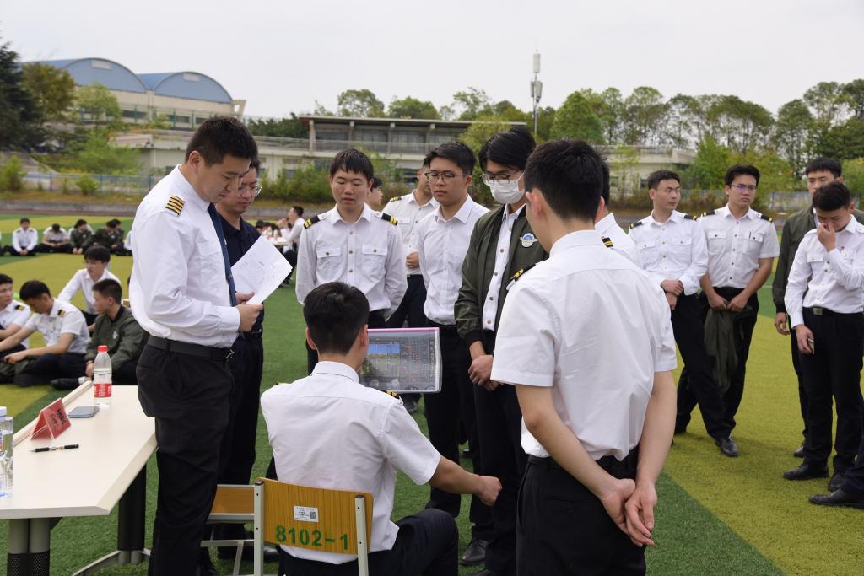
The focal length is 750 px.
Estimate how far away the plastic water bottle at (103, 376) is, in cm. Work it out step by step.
Edges: (102, 345), (102, 407)
Physical size ≈ 28.5 cm
Size in the image = 407 − 345 = 62 px
Distance from the camera = focal length × physical size / size in the image = 750 × 28.5 / 62 = 344.8 cm
